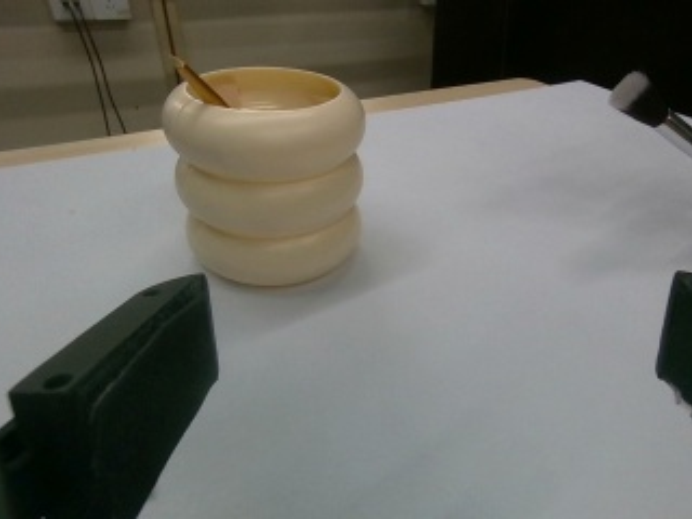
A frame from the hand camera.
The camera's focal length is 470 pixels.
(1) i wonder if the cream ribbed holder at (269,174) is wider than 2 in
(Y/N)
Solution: Y.
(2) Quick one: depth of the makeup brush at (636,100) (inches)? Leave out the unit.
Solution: 10.7
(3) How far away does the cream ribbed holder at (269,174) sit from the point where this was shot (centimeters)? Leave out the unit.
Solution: 21.9
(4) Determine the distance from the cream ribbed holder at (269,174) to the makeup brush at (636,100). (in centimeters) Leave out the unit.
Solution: 21.4
